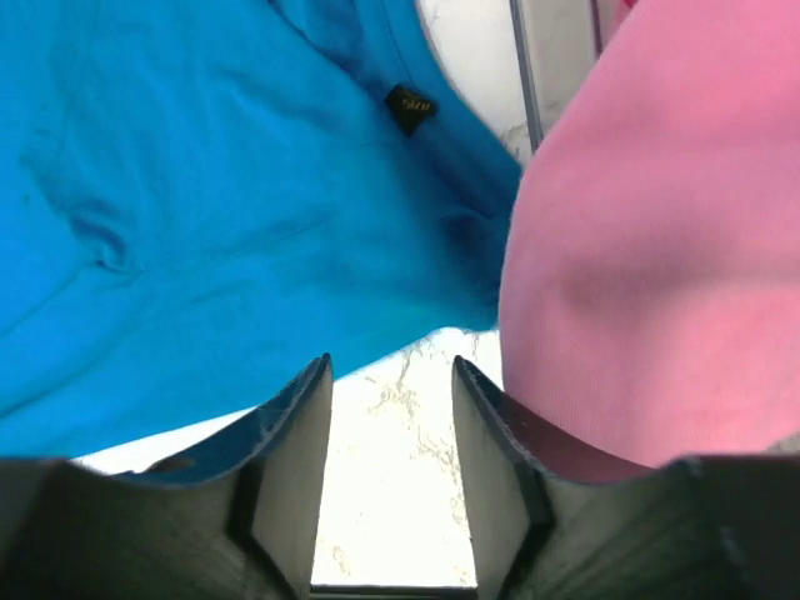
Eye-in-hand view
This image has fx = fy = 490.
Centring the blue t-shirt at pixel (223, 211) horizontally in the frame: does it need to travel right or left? Right
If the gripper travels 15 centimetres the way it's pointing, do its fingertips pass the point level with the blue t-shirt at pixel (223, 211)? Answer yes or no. Yes
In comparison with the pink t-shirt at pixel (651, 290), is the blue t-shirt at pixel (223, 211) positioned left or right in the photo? Left
